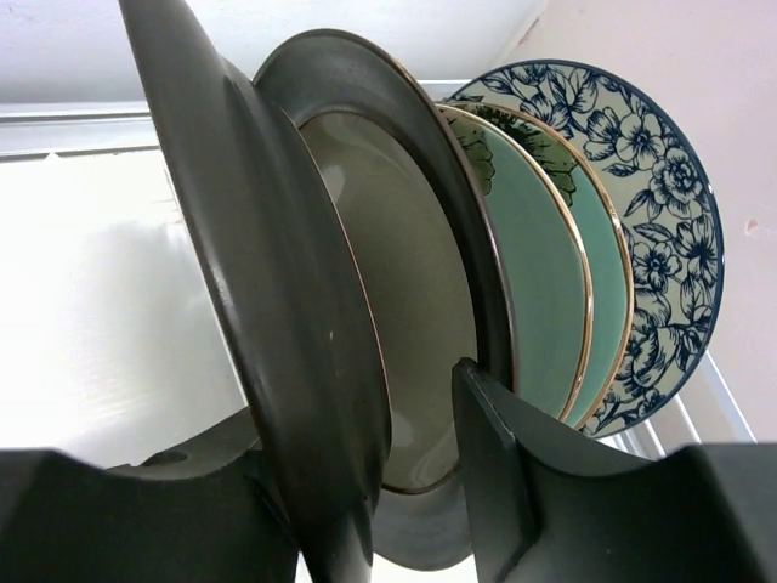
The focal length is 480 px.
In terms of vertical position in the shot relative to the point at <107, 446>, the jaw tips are further up.
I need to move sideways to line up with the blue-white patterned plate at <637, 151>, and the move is 0.118 meters right.
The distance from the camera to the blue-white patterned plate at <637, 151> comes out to 0.226 meters.
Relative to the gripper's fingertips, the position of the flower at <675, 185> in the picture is higher.
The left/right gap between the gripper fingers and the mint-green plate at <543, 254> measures 0.064 meters right.
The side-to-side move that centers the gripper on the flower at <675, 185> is 0.129 meters right.
